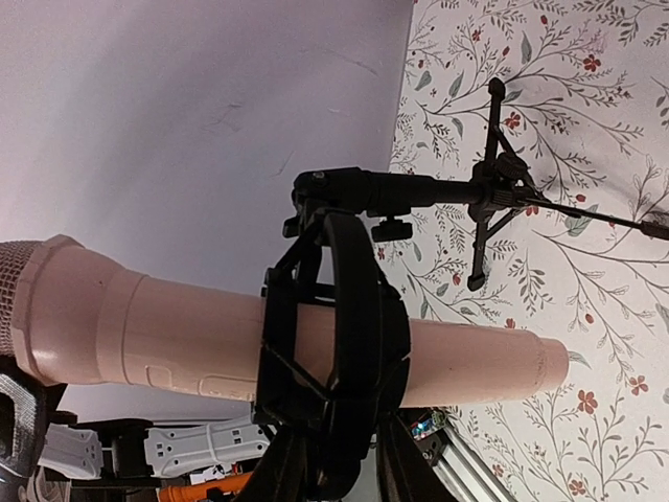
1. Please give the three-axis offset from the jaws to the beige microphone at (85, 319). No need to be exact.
left 74 millimetres, up 33 millimetres and forward 6 millimetres
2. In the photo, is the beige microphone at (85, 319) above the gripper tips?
yes
